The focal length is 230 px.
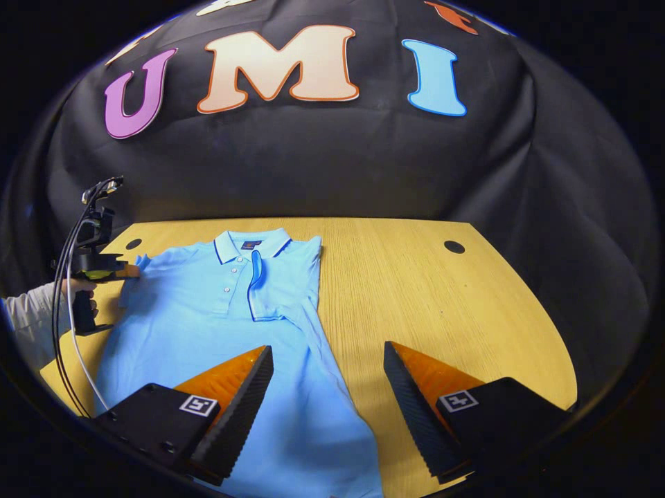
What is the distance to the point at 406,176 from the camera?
1.657 ft

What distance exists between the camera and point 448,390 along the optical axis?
0.238ft

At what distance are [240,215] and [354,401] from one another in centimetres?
54.3

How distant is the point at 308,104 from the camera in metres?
0.374

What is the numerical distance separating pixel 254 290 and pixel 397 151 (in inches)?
17.92

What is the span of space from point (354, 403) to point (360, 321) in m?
0.138

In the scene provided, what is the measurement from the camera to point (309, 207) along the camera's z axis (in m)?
0.553

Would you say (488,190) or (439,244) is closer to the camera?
(439,244)

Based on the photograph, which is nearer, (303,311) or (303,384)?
(303,384)

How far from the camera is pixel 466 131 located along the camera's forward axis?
0.418 m

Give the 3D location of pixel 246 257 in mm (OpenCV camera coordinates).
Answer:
(-169, 19, 411)

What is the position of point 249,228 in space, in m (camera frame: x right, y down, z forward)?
(-0.207, -0.059, 0.524)

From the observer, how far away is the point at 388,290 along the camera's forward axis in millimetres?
362

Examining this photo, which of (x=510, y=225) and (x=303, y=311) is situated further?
(x=510, y=225)

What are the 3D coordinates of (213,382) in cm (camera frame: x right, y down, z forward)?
(-6.1, 7.8, 8.1)

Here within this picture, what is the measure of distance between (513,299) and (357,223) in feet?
1.410

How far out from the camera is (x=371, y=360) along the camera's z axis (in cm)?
24.9

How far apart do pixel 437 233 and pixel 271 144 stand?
47.5 centimetres

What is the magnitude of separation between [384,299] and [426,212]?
369 mm

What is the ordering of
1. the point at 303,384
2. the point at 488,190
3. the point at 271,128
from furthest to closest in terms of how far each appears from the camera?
1. the point at 488,190
2. the point at 271,128
3. the point at 303,384

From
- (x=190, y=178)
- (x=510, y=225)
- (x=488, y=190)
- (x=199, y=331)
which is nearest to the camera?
(x=199, y=331)

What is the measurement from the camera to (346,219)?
1.877 ft

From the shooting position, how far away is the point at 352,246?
470 millimetres
